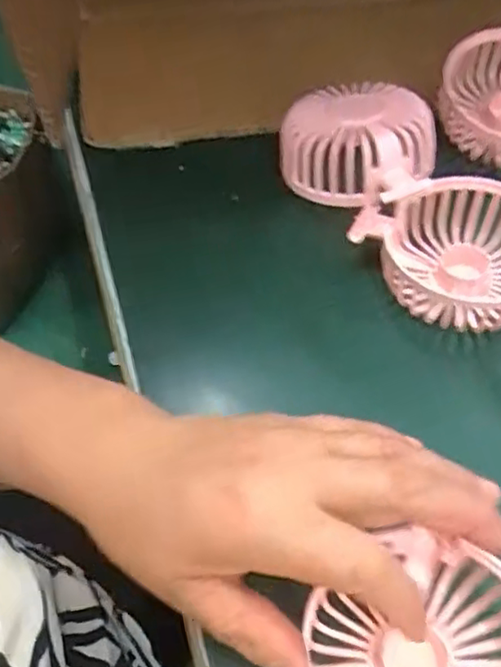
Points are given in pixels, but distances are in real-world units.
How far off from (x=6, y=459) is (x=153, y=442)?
7.6 cm

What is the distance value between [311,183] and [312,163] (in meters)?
0.015

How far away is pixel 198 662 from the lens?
0.814 feet

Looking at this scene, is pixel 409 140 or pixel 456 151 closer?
pixel 409 140

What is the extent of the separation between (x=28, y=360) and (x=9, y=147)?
51.46 inches

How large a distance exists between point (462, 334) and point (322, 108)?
0.515 ft

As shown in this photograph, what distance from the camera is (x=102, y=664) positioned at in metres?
0.329

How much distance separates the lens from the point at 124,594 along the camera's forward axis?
0.474 metres

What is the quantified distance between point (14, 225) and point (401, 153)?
3.345 ft

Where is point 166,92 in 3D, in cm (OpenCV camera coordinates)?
(-9.6, -27.2, 78.9)

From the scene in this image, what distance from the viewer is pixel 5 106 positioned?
1.510m

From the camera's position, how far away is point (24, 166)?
1.271 meters

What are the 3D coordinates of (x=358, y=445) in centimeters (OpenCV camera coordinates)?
(3.9, 4.1, 22.9)

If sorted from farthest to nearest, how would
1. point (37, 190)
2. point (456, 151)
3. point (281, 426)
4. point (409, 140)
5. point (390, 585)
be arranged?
1. point (37, 190)
2. point (456, 151)
3. point (409, 140)
4. point (281, 426)
5. point (390, 585)

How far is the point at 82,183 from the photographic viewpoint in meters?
0.410

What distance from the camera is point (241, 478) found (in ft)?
0.705

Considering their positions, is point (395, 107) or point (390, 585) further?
point (395, 107)

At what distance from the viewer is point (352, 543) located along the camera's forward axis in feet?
0.663

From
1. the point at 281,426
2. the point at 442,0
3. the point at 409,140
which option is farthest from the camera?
the point at 442,0

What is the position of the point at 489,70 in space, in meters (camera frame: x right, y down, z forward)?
(0.156, -0.168, 0.440)

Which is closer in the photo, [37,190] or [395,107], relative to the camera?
[395,107]

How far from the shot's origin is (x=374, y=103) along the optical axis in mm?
388

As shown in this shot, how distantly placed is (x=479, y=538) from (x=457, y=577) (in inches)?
2.18
